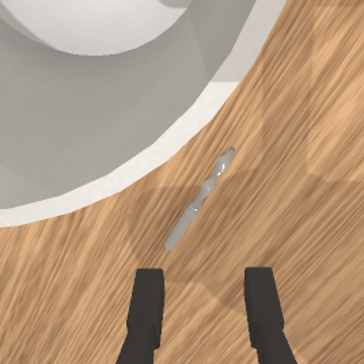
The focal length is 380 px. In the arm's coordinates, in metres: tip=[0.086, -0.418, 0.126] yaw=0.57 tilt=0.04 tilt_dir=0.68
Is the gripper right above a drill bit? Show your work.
Drill bit: pixel (197, 203)
Spot straight below the gripper: (198, 187)
Error right in the picture ≈ 0.000 m
Error up in the picture ≈ -0.006 m
Picture right, in the arm's axes = (cos(yaw), sin(yaw)) = (cos(0.57), sin(0.57)) = (0.842, 0.540)
Picture up, in the arm's axes = (-sin(yaw), cos(yaw)) = (-0.540, 0.842)
Move = error right × picture right + error up × picture up = 0.000 × (0.842, 0.540) + (-0.006) × (-0.540, 0.842) = (0.003, -0.005) m
Goal = tip + move = (0.086, -0.418) + (0.003, -0.005) = (0.089, -0.423) m
Distance to move = √(0.003² + (-0.005)²) = 0.006 m
Lined up (within 0.02 m)? 0.006 < 0.02, so yes
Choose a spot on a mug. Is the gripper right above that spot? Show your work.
Mug: pixel (54, 32)
Spot straight below the gripper: (198, 187)
Error right in the picture ≈ -0.049 m
Error up in the picture ≈ 0.068 m
Picture right, in the arm's axes = (cos(yaw), sin(yaw)) = (cos(0.57), sin(0.57)) = (0.842, 0.540)
Picture up, in the arm's axes = (-sin(yaw), cos(yaw)) = (-0.540, 0.842)
Move = error right × picture right + error up × picture up = -0.049 × (0.842, 0.540) + 0.068 × (-0.540, 0.842) = (-0.078, 0.031) m
Goal = tip + move = (0.086, -0.418) + (-0.078, 0.031) = (0.008, -0.387) m
Distance to move = √((-0.078)² + 0.031²) = 0.084 m
Lined up (within 0.02 m)? 0.084 ≥ 0.02, so no
